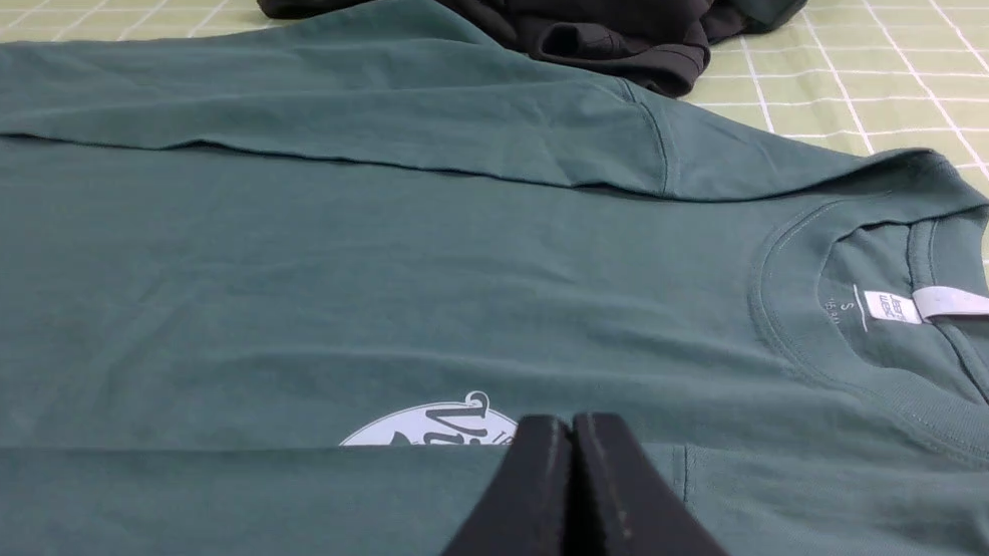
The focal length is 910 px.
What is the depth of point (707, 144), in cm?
46.4
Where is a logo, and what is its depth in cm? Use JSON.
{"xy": [448, 423], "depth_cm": 32.2}
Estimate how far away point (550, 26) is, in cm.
56.1
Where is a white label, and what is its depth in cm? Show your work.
Position in the image: (890, 307)
Opposite edges: (867, 303), (917, 310)
Apparent size = √((917 − 867)² + (310 − 303)²) = 50 px
Real size ≈ 1.9 cm
Depth = focal length × real size / apparent size = 910 × 1.9 / 50 = 34.6 cm
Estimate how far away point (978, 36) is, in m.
0.61
